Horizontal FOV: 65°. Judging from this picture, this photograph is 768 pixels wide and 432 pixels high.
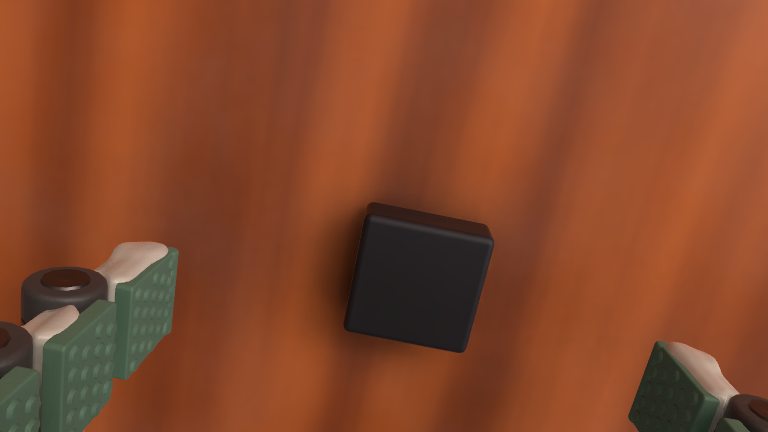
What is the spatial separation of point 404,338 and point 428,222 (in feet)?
0.105

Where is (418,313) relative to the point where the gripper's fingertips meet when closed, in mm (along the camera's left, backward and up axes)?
(-3, -10, 3)

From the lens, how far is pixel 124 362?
124mm

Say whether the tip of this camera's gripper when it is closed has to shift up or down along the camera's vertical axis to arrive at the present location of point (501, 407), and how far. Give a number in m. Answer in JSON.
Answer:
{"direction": "down", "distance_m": 0.029}

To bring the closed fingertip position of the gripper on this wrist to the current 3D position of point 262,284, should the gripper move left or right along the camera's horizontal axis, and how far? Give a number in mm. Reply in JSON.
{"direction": "left", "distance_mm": 41}

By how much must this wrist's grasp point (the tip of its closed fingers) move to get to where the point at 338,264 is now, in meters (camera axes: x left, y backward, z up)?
(0.019, -0.022, 0.015)

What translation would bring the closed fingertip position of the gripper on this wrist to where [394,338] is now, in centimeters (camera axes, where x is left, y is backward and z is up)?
(0.4, -1.3, -0.4)

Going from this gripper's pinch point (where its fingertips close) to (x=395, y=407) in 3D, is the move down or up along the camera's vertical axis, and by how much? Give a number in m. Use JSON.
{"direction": "down", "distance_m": 0.029}

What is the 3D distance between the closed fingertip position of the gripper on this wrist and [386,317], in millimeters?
13

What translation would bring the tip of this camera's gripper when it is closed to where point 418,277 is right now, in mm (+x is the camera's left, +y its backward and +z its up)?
(-2, -7, 13)

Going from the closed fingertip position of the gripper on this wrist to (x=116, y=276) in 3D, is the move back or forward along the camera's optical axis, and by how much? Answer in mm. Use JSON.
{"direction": "back", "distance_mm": 26}

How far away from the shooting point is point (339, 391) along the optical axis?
18.1 centimetres

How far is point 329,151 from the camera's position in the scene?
0.159m

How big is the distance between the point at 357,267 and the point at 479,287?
3.2 cm

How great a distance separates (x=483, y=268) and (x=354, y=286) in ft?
0.110

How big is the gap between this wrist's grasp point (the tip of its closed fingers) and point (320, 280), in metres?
0.036

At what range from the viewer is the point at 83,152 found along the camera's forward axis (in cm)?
16.2

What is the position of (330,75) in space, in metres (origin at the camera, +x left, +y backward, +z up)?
(0.014, -0.153, 0.036)

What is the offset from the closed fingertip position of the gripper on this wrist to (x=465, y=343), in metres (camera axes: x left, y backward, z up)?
(-0.015, -0.013, -0.005)

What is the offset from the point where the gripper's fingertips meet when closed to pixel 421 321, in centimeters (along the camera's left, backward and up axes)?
(-0.3, -1.1, 0.1)
